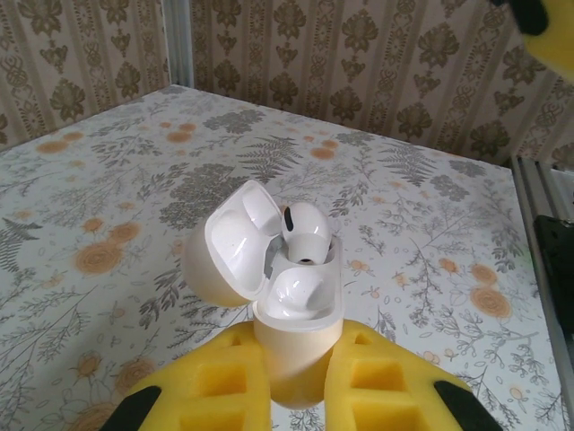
- Is the white earbud too wide for a parallel gripper with a 2.6 cm stroke?
- no
- In camera terms, the target is the charging case seen at [236, 265]: what left/right, up/down and forward/back move should the white earbud seen at [306, 229] make to get there? (in centimetres)
- left by 1.7 cm, then down by 0.7 cm, then back by 2.6 cm
- Relative to the charging case seen at [236, 265], how far left/right, up/down and forward/back is the lid seen at [228, 244], using the camera's directions? (in centimetres)
- left by 0.2 cm, then up by 0.4 cm, then forward by 0.2 cm
